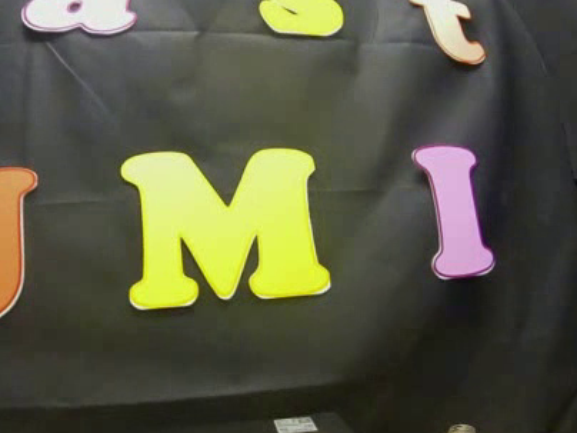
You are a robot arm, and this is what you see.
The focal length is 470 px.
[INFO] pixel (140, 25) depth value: 75.1 centimetres.
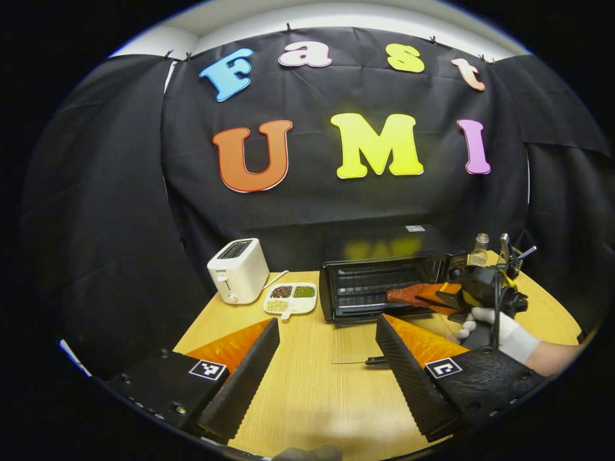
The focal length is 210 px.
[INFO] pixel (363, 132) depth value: 62.2 centimetres.
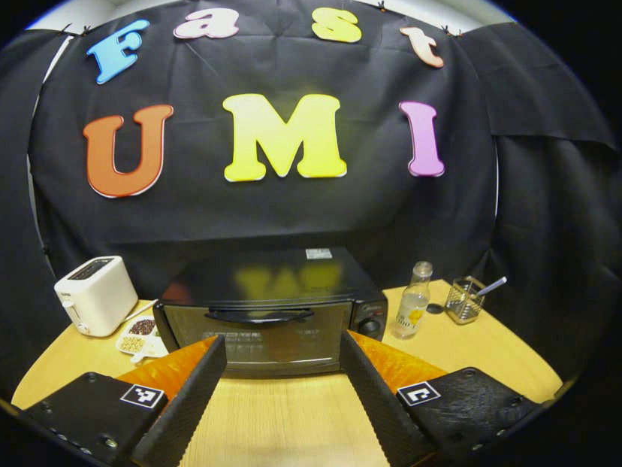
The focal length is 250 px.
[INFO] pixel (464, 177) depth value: 68.2 centimetres.
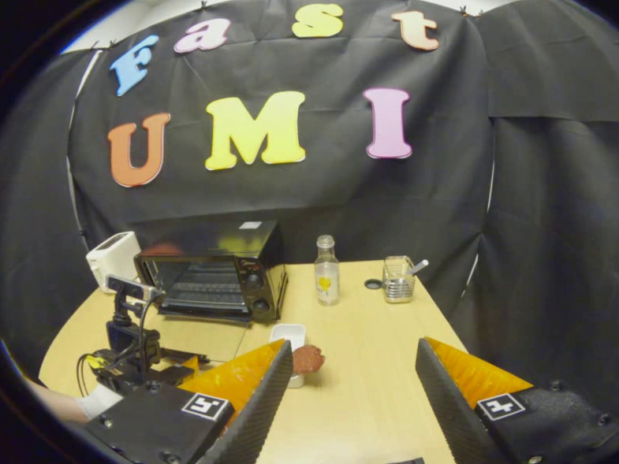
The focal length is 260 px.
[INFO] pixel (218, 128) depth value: 79.7 centimetres.
